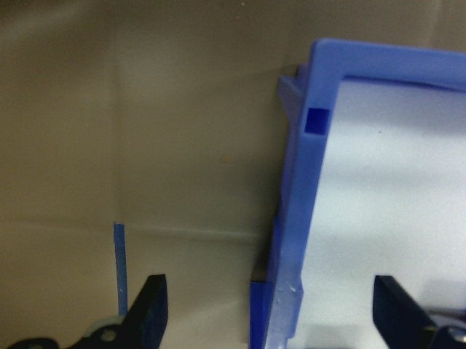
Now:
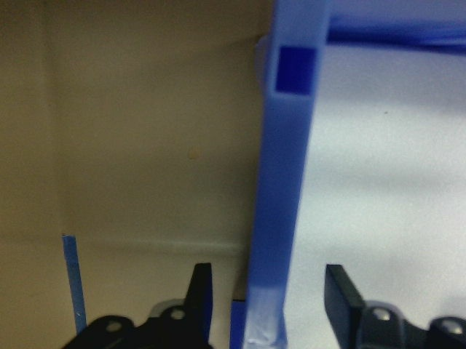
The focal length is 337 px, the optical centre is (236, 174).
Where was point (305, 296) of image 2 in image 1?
[312, 276]
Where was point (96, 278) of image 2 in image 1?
[138, 260]
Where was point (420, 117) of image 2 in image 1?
[406, 136]
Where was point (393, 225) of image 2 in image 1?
[384, 220]
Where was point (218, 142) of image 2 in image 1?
[245, 150]
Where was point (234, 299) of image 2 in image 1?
[253, 281]
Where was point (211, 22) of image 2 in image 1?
[245, 57]
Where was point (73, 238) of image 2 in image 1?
[123, 226]
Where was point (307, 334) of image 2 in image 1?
[313, 309]
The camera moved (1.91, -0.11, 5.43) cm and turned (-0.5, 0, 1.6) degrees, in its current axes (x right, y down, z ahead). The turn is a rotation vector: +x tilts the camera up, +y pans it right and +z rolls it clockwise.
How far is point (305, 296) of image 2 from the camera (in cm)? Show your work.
In image 1: (312, 276)
Lens distortion: small
Corrected for the turn = (312, 276) rotated by (0.5, 0, -1.6) degrees = (315, 271)
Shift in y = 271 − 296 = -25 px
Pixels from centre = 271 − 174 = 97 px
Depth = (focal length × move down − pixels from centre × move ahead) ÷ shift = (337 × (-0.11) − 97 × 5.43) ÷ (-25) = (-37.07 − 526.71) ÷ (-25) = -563.78 ÷ (-25) = 22.6 cm
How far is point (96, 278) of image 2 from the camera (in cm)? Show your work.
In image 1: (138, 260)
Lens distortion: small
Corrected for the turn = (138, 260) rotated by (0.5, 0, -1.6) degrees = (141, 260)
Shift in x = 141 − 96 = 45 px
Pixels from centre = 141 − 236 = -95 px
Depth = (focal length × move right − pixels from centre × move ahead) ÷ shift = (337 × 1.91 − (-95) × 5.43) ÷ 45 = (643.67 − (-515.85)) ÷ 45 = 1159.52 ÷ 45 = 25.8 cm
